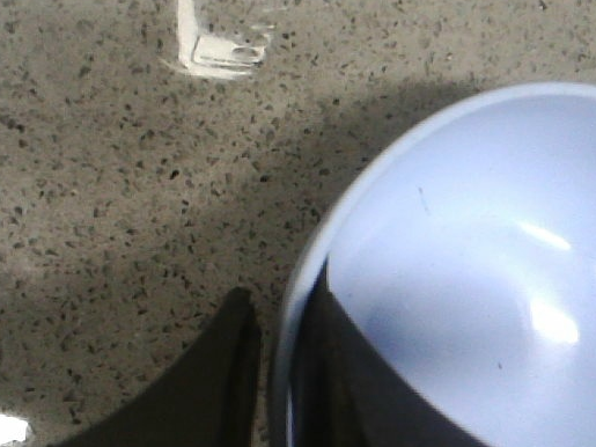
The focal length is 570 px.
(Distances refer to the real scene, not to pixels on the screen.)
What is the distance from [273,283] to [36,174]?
0.067m

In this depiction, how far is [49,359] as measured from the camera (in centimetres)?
14.1

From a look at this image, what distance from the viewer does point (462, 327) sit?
166mm

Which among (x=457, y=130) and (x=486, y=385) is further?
(x=486, y=385)

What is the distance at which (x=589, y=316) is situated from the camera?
0.554ft

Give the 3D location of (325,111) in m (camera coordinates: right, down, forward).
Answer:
(0.008, -0.033, 0.165)

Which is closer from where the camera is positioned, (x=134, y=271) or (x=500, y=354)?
(x=134, y=271)

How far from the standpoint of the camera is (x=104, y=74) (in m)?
0.147

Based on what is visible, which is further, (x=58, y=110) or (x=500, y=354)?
(x=500, y=354)

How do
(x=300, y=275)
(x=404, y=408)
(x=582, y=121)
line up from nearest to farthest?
(x=404, y=408) → (x=300, y=275) → (x=582, y=121)

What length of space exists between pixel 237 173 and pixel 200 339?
76 mm

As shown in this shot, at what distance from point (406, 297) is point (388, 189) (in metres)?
0.034

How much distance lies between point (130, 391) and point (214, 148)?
67 millimetres

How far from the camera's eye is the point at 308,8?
0.165 m

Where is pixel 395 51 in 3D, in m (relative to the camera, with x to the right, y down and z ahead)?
(0.029, -0.052, 0.172)

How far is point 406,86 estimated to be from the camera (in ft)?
0.567

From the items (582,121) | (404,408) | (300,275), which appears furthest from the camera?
(582,121)

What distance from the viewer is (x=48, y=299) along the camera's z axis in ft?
0.464

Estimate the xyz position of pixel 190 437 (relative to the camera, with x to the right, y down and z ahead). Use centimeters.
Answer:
(-1.2, 2.3, 6.2)

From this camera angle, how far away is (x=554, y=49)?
0.189 m

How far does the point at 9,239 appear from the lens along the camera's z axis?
0.457 ft

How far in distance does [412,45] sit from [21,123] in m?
0.113

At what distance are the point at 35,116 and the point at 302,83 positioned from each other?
7.2 cm
